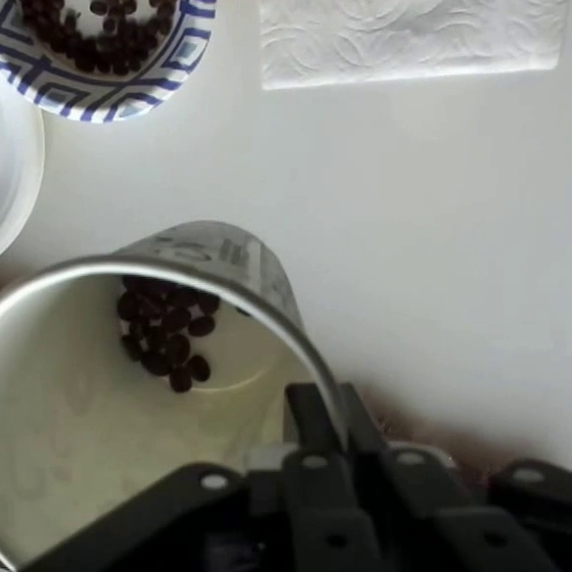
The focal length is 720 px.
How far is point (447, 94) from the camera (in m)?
0.46
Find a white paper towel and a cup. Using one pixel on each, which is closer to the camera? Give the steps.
White paper towel: at (335, 37), depth ≈ 45.0 cm
Cup: at (66, 427), depth ≈ 20.5 cm
Comparison: 20.5 < 45.0
Closer: cup
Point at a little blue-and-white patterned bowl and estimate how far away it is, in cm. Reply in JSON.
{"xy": [83, 96], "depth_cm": 45.8}
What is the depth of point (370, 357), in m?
0.55
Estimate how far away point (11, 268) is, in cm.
54.7
